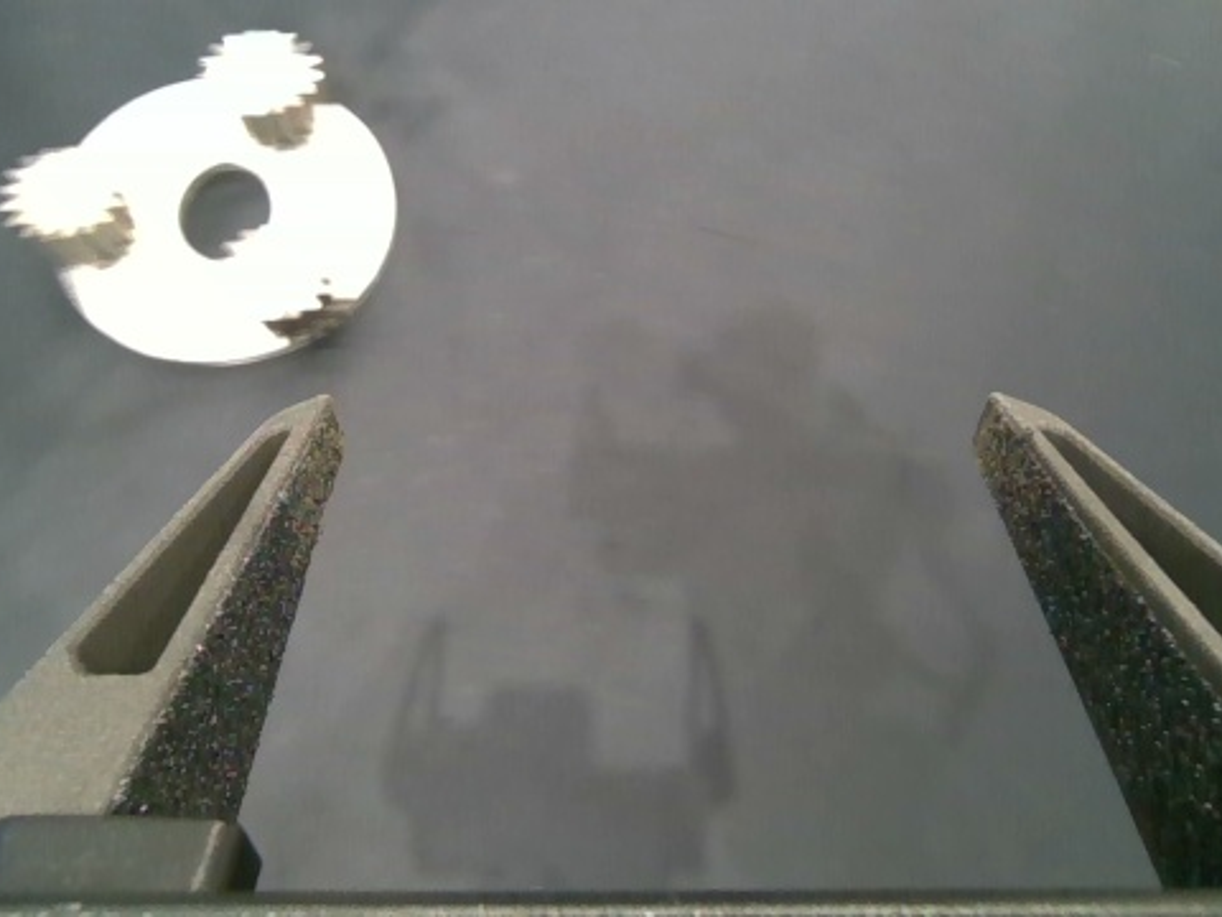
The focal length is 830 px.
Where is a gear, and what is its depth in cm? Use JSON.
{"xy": [260, 64], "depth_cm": 36.5}
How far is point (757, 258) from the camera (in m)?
0.376
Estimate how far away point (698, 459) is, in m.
0.352
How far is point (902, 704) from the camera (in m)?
0.330
